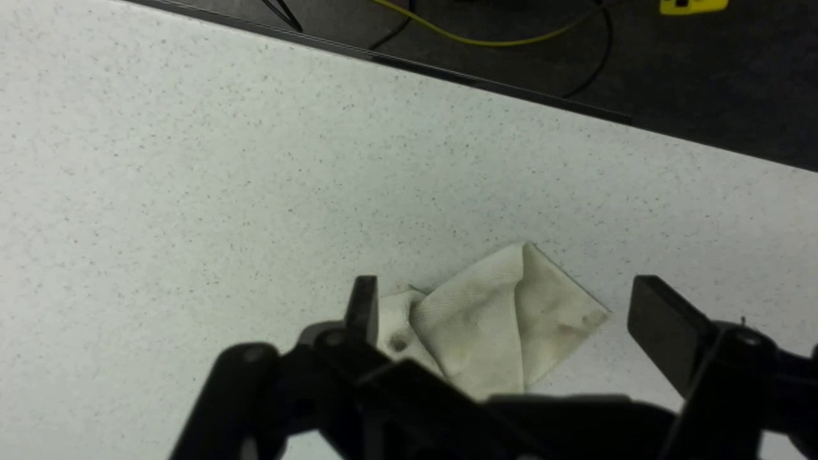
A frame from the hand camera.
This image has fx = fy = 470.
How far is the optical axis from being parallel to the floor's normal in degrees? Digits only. 21
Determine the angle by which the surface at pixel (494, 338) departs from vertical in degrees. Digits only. 84
